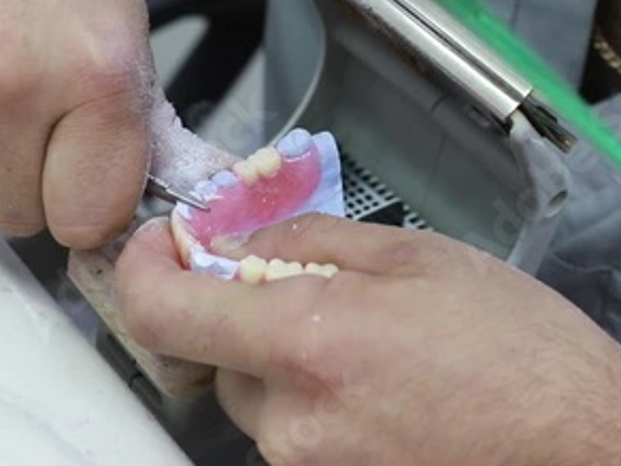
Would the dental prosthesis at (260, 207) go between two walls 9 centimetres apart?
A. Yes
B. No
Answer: A
